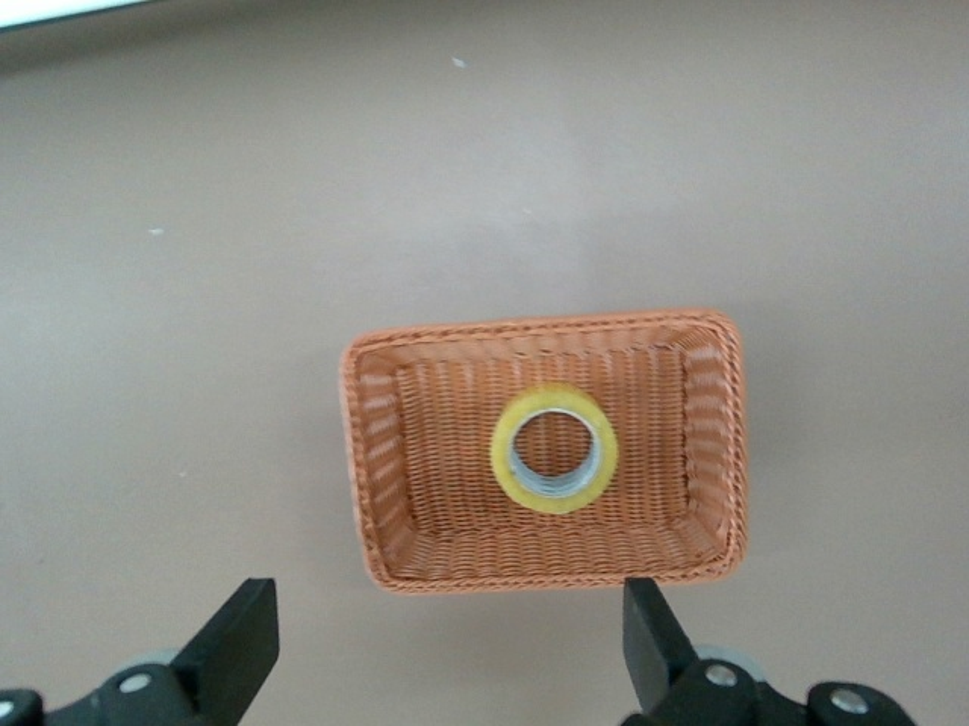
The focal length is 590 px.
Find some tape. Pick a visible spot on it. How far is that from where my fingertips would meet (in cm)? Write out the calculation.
Where the fingertips would meet: pixel (452, 591), depth ≈ 16.4 cm
Tape: pixel (501, 449), depth ≈ 54.5 cm
Forward = object depth − fingertip depth = 54.5 − 16.4 = 38.1 cm
Right of the fingertips ≈ 2.2 cm
Down from the fingertips ≈ 1.2 cm
Total distance = √(forward² + right² + down²) = √(38.1² + 2.2² + 1.2²) = 38.2 cm
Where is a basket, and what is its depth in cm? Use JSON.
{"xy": [547, 580], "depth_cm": 51.8}
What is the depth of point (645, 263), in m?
0.543
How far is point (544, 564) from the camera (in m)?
0.532
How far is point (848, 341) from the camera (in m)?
0.541
